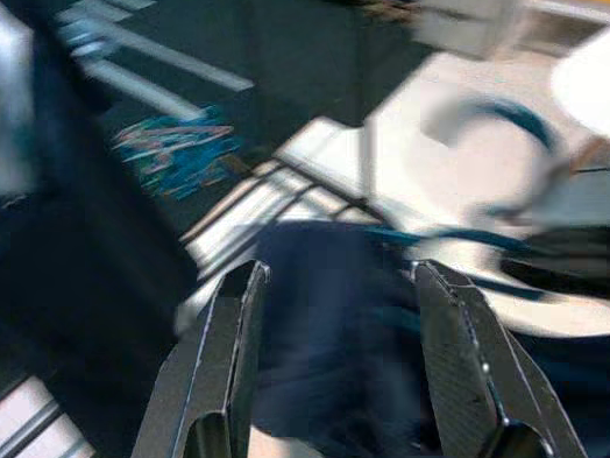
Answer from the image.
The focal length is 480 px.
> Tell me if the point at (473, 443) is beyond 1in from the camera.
Yes
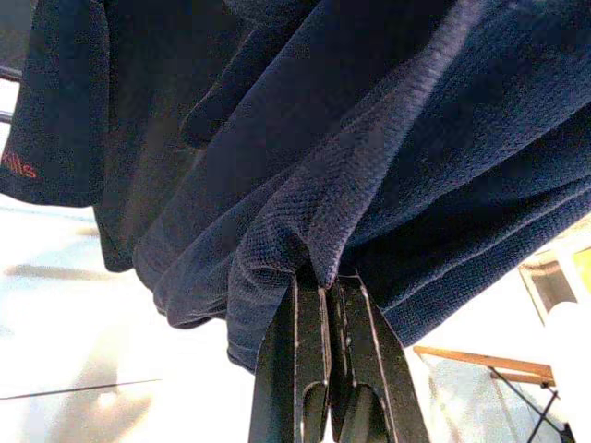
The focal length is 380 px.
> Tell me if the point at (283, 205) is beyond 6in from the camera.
No
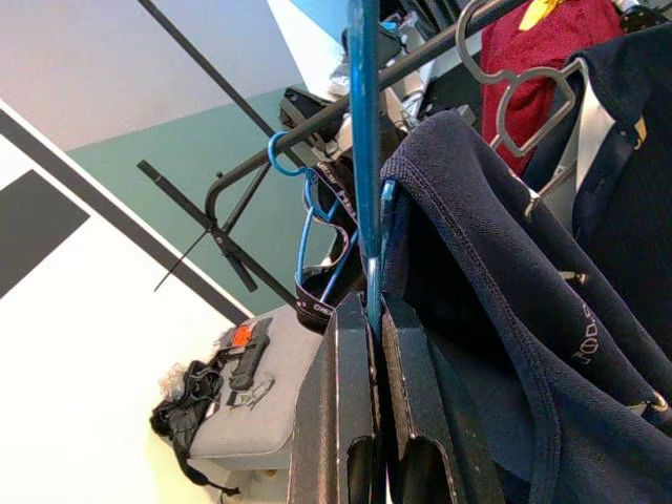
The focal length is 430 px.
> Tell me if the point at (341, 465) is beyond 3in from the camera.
No
